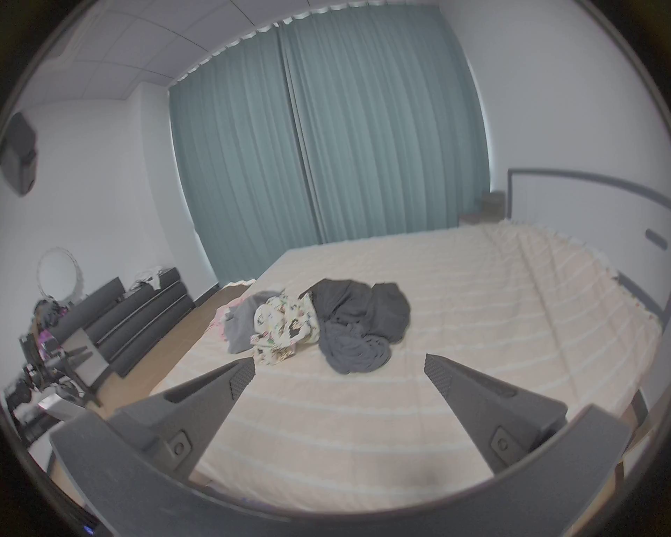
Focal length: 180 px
Is the spot at pixel (202, 226) set back farther from the camera than the spot at pixel (473, 323)?
=> yes
What's the 3D distance the spot at pixel (349, 269) to the spot at pixel (487, 269) in cm?
=> roughly 67cm
Am I right that the spot at pixel (487, 269) is closer to the camera than the spot at pixel (349, 269), or not?
=> yes
31cm — is the spot at pixel (483, 257) closer than that to the camera?
=> no
How far is the spot at pixel (330, 164) from me, looking through this camera in cm?
=> That's 148cm.
